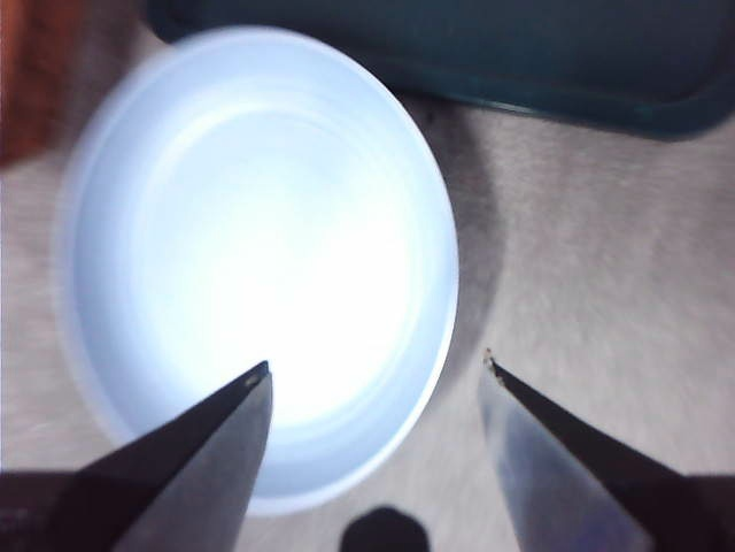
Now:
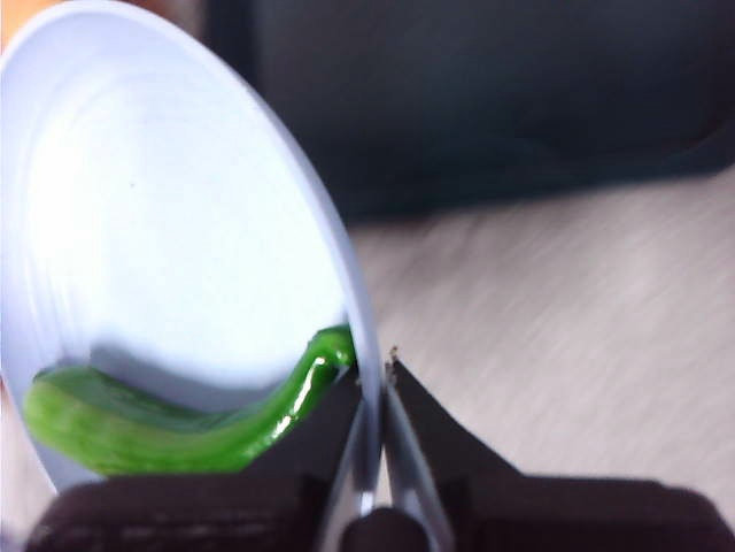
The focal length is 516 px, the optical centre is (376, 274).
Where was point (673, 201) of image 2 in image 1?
[635, 151]
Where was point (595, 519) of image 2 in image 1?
on the gripper
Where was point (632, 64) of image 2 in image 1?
out of view
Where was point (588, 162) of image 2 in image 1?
[572, 83]
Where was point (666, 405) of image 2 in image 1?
[552, 344]
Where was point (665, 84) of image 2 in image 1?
[674, 30]
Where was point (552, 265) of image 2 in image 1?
[497, 179]
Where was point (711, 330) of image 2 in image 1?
[619, 285]
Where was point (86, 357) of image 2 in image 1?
out of view
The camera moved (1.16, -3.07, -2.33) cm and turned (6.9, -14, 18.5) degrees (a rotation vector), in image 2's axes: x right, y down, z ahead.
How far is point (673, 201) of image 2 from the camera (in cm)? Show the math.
Same point in image 1: (635, 151)
Lens distortion: small
Without the rotation = (635, 151) rotated by (-6.9, 14, -18.5) degrees = (750, 94)
Shift in y = 94 - 201 = -107 px
Pixels from centre = 94 - 274 = -180 px
Depth = (focal length × move down - pixels from centre × move ahead) / shift = (516 × (-3.07) - (-180) × (-2.33)) / (-107) = (-1584.12 - 419.4) / (-107) = -2003.52 / (-107) = 18.7 cm
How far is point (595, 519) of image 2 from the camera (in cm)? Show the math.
Same point in image 1: it moves with the camera, so can't triangulate
Depth ≈ 5.3 cm
